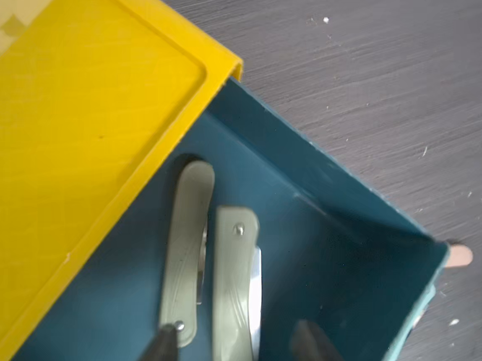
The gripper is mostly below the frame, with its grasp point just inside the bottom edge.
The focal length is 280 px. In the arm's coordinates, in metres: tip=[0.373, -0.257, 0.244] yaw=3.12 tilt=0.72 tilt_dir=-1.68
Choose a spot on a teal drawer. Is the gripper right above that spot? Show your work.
Teal drawer: pixel (346, 244)
Spot straight below the gripper: (224, 308)
Offset right in the picture ≈ 0.078 m
Offset up in the picture ≈ 0.034 m
Picture right, in the arm's axes = (cos(yaw), sin(yaw)) = (cos(3.12), sin(3.12)) = (-1.000, 0.022)
Picture up, in the arm's axes = (-sin(yaw), cos(yaw)) = (-0.022, -1.000)
Move = offset right × picture right + offset up × picture up = 0.078 × (-1.000, 0.022) + 0.034 × (-0.022, -1.000) = (-0.079, -0.032) m
Goal = tip + move = (0.373, -0.257) + (-0.079, -0.032) = (0.294, -0.289) m
Length of the move = √((-0.079)² + (-0.032)²) = 0.085 m
Lined up (within 0.02 m)? 0.085 ≥ 0.02, so no
